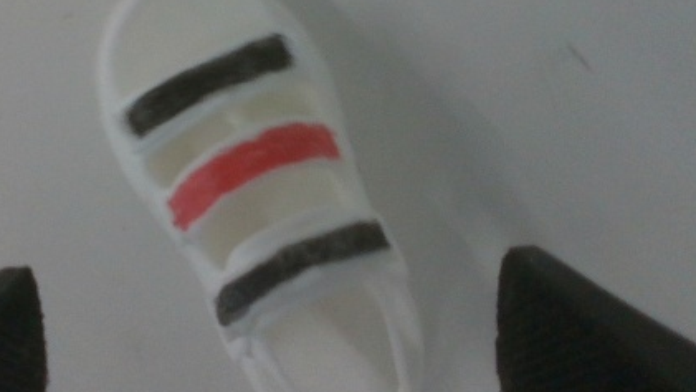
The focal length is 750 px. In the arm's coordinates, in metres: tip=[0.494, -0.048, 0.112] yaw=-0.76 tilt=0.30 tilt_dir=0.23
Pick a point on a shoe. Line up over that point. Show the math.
Shoe: at (255, 202)
Going straight down, the gripper lands at: (238, 238)
Offset right in the image ≈ 0.004 m
Offset up in the image ≈ 0.007 m
Image right, in the arm's axes = (cos(yaw), sin(yaw)) = (cos(-0.76), sin(-0.76)) = (0.725, -0.689)
Image up, in the arm's axes = (-sin(yaw), cos(yaw)) = (0.689, 0.725)
Move = offset right * image right + offset up * image up = 0.004 * (0.725, -0.689) + 0.007 * (0.689, 0.725) = (0.008, 0.002) m
Goal = tip + move = (0.494, -0.048) + (0.008, 0.002) = (0.502, -0.046) m
Length of the move = sqrt(0.008^2 + 0.002^2) = 0.008 m
Lined up to begin with (within 0.02 m)? 0.008 < 0.02, so yes
